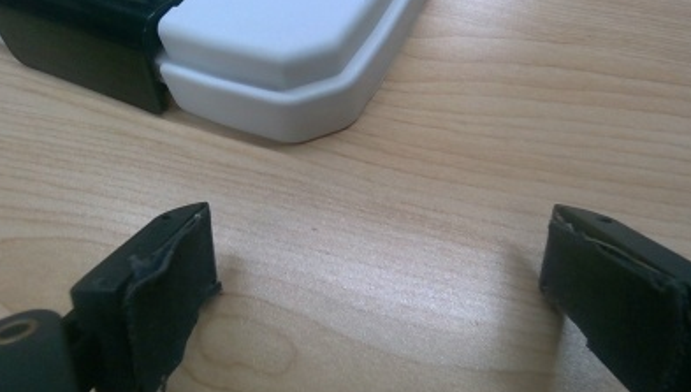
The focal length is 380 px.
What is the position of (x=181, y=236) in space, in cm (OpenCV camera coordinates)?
(-3.1, 0.8, 7.3)

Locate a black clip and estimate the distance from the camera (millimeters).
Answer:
[85,43], 116 millimeters

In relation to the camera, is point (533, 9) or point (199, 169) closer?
point (199, 169)

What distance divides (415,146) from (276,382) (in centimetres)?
7.9

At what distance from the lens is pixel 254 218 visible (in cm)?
11.1

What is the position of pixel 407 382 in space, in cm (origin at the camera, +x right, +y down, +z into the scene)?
(1.5, 4.5, 9.1)

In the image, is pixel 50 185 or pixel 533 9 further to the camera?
pixel 533 9

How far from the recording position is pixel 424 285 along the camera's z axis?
0.333 ft

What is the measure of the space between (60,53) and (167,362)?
114 mm

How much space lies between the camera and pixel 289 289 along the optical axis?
3.98 inches

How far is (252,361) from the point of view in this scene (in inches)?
3.64

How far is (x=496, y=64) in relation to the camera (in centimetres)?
14.0

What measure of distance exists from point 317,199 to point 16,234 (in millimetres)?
86

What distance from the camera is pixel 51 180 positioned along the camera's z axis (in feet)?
0.381

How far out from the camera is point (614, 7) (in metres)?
0.155

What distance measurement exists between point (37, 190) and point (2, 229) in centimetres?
1.4

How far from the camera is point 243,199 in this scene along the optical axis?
4.47 inches
